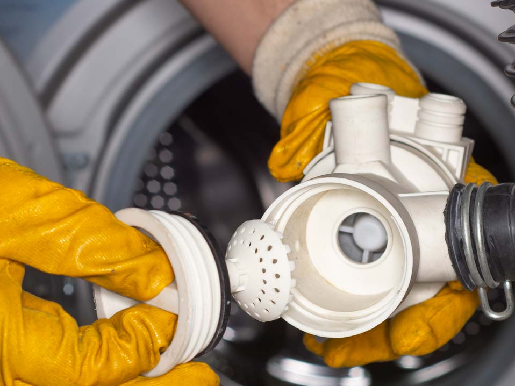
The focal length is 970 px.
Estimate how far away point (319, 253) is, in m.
0.407
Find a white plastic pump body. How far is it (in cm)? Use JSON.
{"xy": [367, 213], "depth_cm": 42.2}
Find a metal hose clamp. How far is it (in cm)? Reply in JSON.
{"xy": [479, 246], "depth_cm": 38.1}
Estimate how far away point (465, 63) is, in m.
0.539
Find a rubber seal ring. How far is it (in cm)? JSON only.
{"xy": [221, 278], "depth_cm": 37.3}
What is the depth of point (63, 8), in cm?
53.5
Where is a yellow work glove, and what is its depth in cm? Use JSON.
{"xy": [307, 145], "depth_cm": 47.9}
